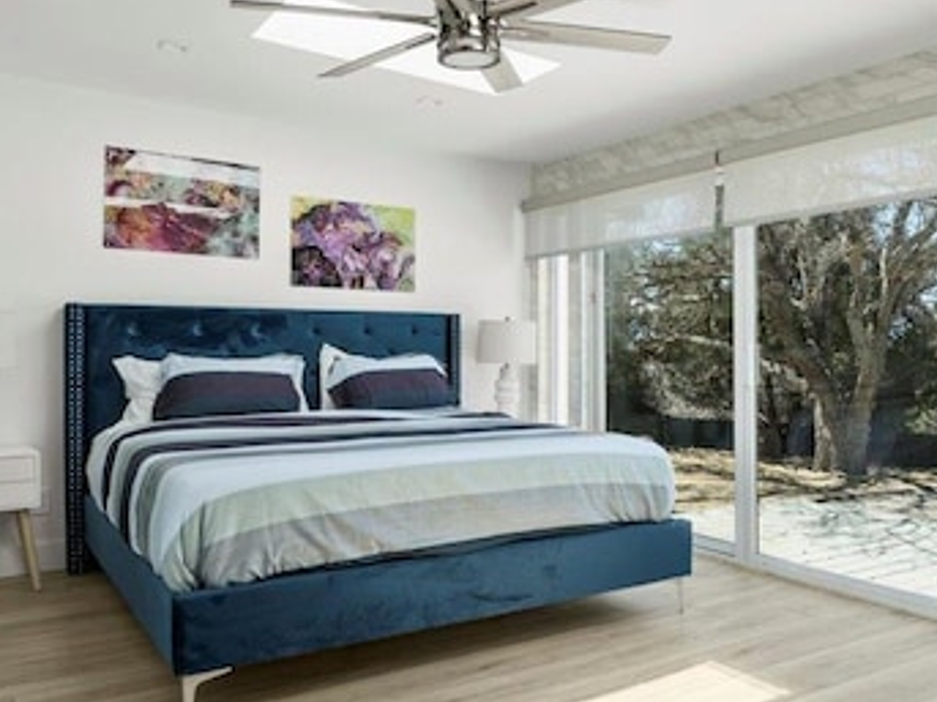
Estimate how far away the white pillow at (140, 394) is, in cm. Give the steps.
Edge pixels: (137, 356), (137, 424)
Physical size ≈ 33.4 cm
Size in the image = 424 - 356 = 68 px
Focal length ≈ 840 px
Depth = focal length · physical size / size in the image = 840 · 33.4 / 68 = 412.6 cm
